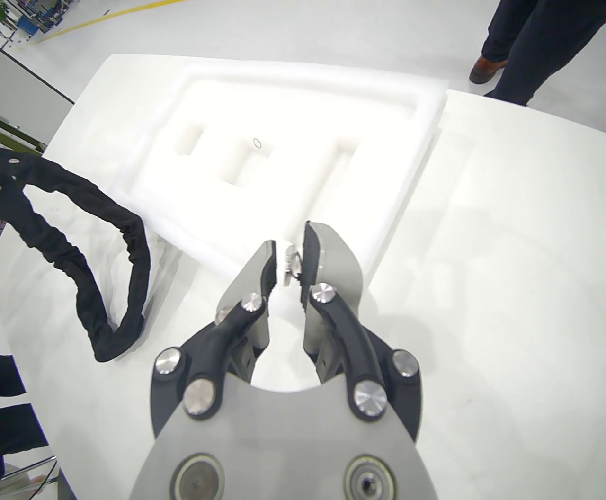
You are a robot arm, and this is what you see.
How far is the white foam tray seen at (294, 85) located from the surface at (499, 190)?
0.198 m
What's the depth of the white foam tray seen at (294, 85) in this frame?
0.213 m
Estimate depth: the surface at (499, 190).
0.158 m
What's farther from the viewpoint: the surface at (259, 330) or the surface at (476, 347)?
the surface at (476, 347)
